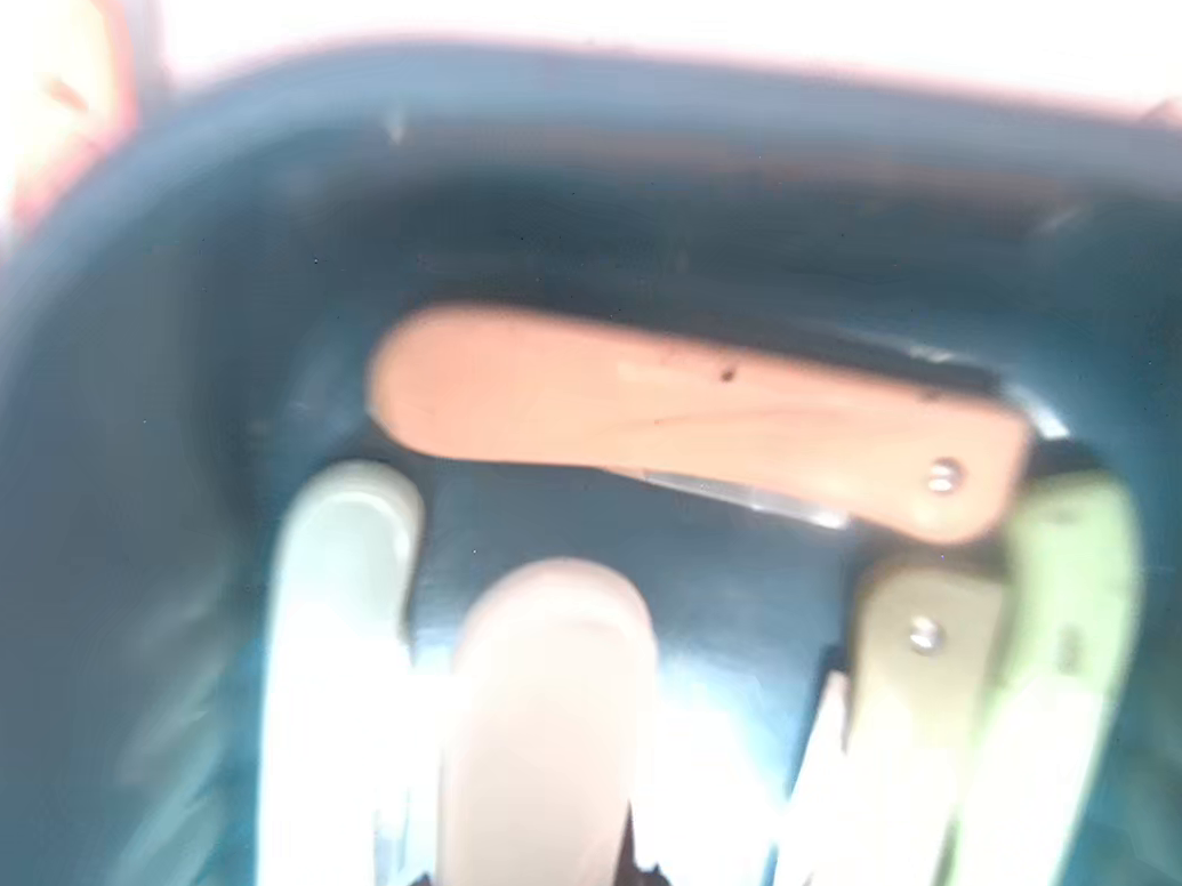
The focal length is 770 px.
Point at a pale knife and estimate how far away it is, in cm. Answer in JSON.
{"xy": [332, 725], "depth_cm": 13.9}
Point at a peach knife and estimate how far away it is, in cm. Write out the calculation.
Pixel: (698, 417)
Endpoints: (372, 364), (1020, 477)
Size in pixels = √((1020 - 372)² + (477 - 364)²) = 658 px
Physical size ≈ 10.2 cm
Depth = focal length × physical size / size in pixels = 770 × 10.2 / 658 = 11.9 cm
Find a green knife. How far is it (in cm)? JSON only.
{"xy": [1052, 748], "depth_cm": 12.3}
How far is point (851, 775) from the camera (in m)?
0.130
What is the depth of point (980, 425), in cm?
11.7
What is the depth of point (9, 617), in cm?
9.2
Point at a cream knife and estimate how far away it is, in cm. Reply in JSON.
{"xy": [898, 805], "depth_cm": 13.1}
